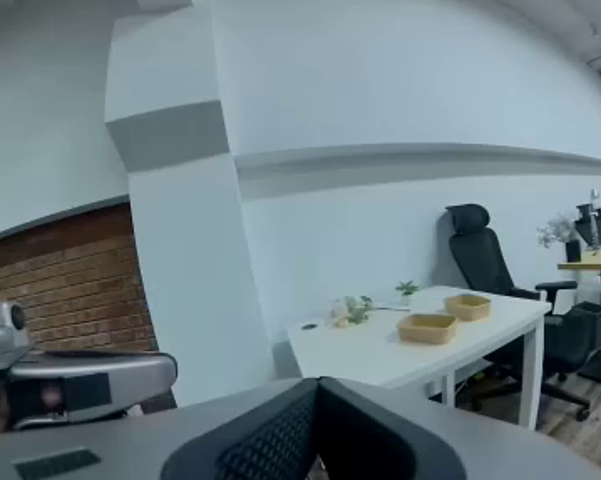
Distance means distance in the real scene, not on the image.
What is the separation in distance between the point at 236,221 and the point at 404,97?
1.033m

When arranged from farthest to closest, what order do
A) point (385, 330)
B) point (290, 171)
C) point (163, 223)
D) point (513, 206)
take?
point (513, 206)
point (290, 171)
point (163, 223)
point (385, 330)

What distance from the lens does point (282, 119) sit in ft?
3.320

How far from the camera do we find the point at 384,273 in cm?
121.7

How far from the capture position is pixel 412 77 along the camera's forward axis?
1.172 metres

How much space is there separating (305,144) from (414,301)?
2.695ft

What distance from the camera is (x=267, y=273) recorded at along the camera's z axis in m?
1.111

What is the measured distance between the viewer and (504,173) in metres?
1.458

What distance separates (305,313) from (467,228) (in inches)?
38.86

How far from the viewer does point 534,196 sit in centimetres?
152.0

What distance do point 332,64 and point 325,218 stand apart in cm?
75.0

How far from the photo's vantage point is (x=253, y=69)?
3.288 feet

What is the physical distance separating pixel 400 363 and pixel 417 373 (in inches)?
2.05

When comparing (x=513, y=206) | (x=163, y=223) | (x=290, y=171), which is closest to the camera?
(x=163, y=223)

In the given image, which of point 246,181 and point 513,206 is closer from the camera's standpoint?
point 246,181

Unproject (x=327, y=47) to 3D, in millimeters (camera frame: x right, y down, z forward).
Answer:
(119, -951, 1082)

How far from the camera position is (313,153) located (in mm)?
1092

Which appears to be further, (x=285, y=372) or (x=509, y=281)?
(x=509, y=281)

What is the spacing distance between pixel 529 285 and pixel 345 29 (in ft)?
6.856

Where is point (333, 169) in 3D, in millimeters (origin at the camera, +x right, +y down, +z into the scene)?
(161, -344, 1206)

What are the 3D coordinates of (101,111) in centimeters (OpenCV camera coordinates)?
(-87.1, -56.7, 89.2)

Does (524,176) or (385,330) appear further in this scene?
(524,176)

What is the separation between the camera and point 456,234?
119.2 centimetres
